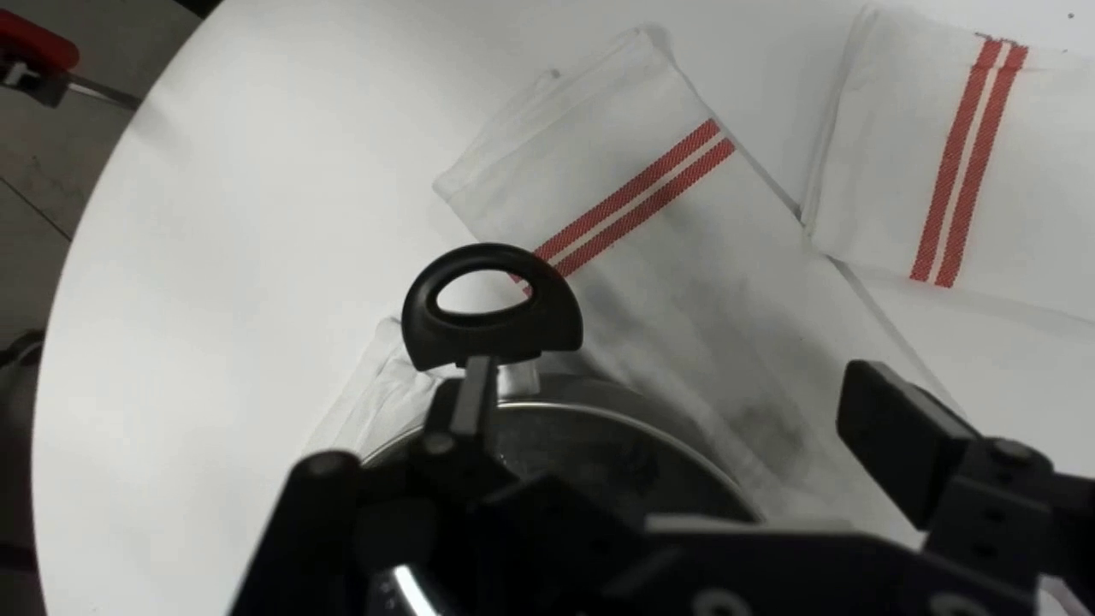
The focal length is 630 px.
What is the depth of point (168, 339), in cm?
41.4
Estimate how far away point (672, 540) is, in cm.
9.5
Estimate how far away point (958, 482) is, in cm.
10.0
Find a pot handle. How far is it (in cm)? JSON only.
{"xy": [530, 328], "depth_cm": 27.9}
